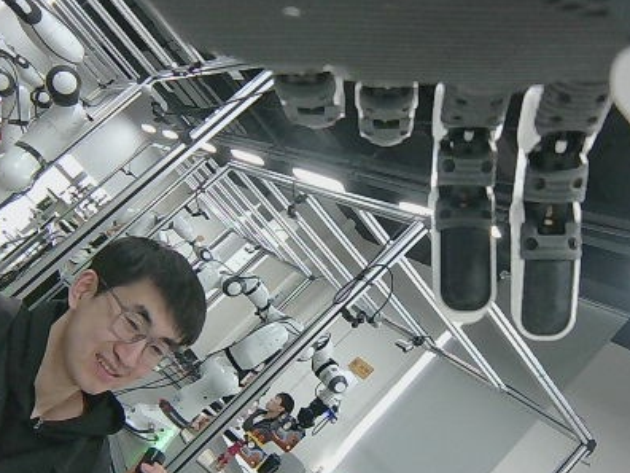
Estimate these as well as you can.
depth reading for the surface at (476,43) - 10 centimeters
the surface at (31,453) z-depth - 123 centimeters
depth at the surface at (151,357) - 126 centimeters
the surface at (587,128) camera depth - 19 centimeters
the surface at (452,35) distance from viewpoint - 10 centimeters
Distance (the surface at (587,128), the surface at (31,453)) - 122 centimeters
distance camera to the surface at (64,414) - 127 centimeters
